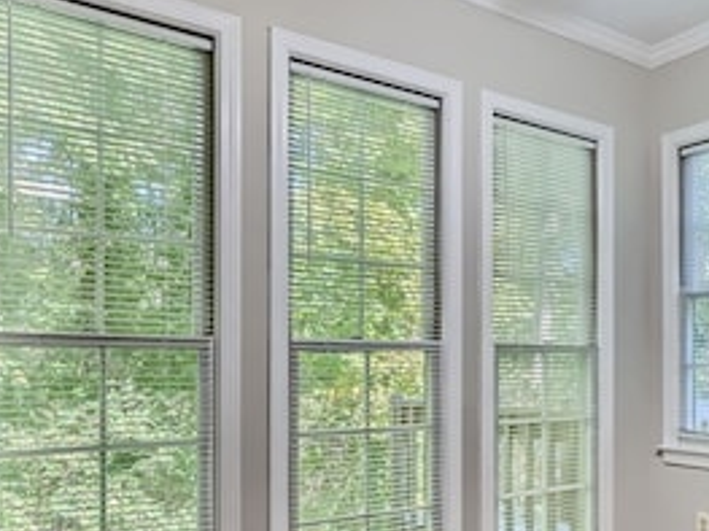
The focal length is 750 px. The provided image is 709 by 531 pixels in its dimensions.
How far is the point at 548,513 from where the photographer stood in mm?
3133

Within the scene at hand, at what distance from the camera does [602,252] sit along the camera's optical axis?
3.39m

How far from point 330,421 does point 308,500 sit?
0.29 meters

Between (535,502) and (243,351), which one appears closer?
(243,351)

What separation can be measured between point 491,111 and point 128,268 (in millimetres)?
1583

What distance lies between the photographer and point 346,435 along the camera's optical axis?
2724 millimetres

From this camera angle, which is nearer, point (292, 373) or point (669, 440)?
point (292, 373)

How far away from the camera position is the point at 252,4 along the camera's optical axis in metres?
2.76

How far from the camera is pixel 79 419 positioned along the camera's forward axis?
7.70 ft

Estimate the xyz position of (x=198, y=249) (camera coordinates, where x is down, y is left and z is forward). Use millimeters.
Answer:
(-34, 478, 2585)

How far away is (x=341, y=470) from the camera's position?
106 inches

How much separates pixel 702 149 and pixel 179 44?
2288 millimetres

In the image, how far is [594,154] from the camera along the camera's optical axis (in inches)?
137

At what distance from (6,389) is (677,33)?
3.09 metres

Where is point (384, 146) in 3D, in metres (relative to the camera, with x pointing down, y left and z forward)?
(-0.44, -0.14, 2.96)

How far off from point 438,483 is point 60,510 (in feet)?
4.27

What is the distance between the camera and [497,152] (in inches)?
127

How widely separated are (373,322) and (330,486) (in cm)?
63

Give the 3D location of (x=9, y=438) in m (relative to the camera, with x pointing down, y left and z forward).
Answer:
(0.50, 0.94, 2.27)

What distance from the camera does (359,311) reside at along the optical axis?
2.81 meters

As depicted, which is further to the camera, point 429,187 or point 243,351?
point 429,187
